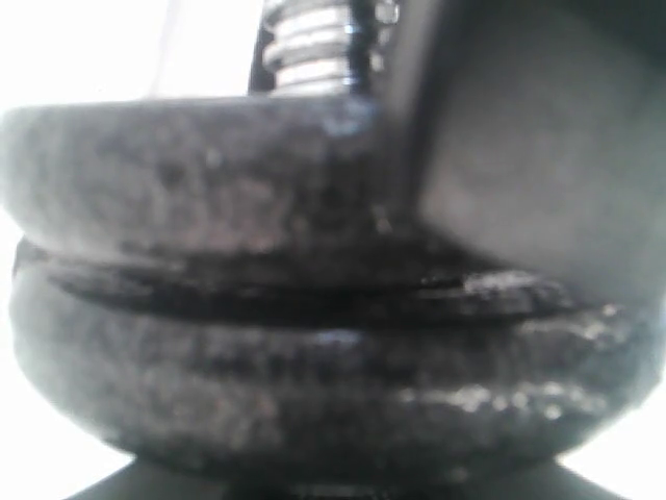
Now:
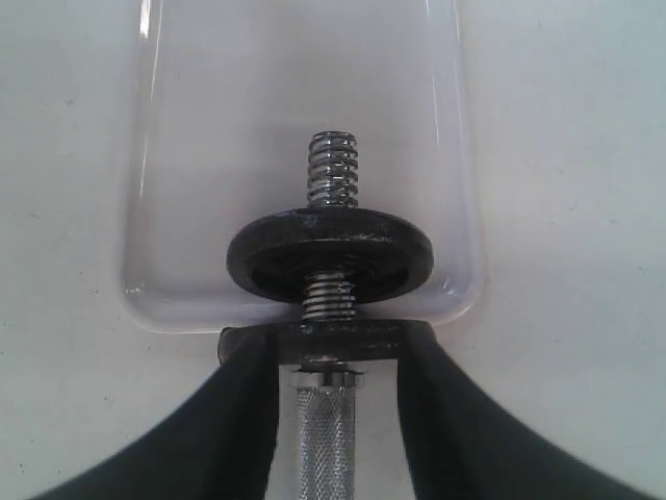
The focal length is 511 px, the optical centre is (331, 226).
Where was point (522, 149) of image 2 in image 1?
out of view
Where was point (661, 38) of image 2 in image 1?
out of view
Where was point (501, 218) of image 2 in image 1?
out of view
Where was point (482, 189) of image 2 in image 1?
out of view
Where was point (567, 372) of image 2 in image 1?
out of view
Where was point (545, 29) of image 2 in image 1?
out of view
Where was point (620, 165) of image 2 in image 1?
out of view
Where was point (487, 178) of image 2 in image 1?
out of view
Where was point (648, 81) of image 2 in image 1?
out of view
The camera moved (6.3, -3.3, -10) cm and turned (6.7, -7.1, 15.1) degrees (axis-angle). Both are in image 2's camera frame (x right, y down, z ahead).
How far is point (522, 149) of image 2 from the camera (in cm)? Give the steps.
Same point in image 1: out of view, so can't triangulate
Depth ~ 27.5 cm
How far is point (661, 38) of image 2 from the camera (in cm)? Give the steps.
Same point in image 1: out of view, so can't triangulate
Depth ~ 30.0 cm
